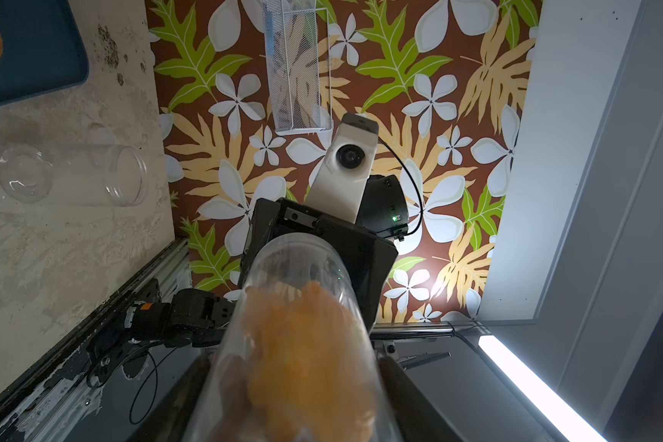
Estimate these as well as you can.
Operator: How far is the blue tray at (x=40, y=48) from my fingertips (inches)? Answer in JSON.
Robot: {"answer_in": 17.2}
